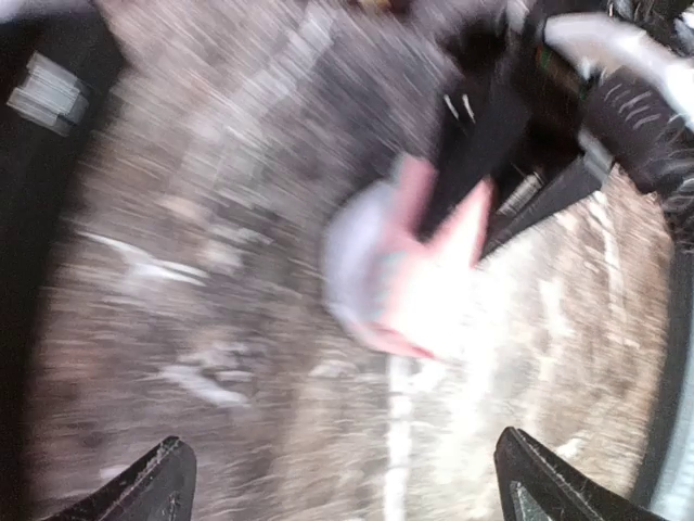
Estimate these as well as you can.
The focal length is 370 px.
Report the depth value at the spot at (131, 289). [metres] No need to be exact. 0.19 m
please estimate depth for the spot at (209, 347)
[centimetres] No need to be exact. 19 cm
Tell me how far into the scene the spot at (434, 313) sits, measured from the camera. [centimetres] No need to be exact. 16 cm
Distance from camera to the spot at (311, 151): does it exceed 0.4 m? no
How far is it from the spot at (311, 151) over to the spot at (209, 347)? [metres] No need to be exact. 0.13 m
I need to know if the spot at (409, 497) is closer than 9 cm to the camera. no
